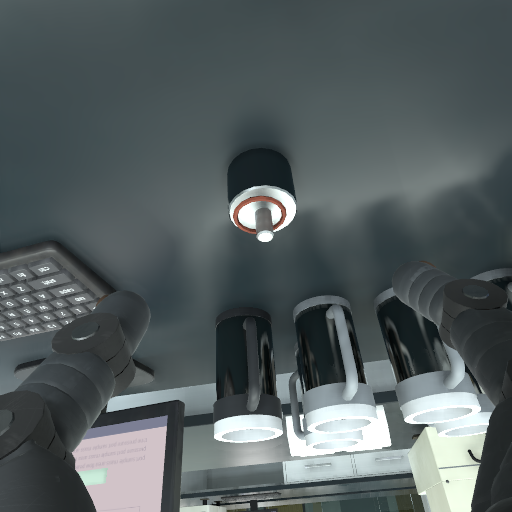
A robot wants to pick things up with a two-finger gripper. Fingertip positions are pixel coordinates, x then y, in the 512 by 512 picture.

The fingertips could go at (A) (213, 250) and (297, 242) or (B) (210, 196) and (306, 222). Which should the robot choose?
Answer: B

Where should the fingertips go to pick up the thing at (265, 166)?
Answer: [[215, 210], [310, 200]]

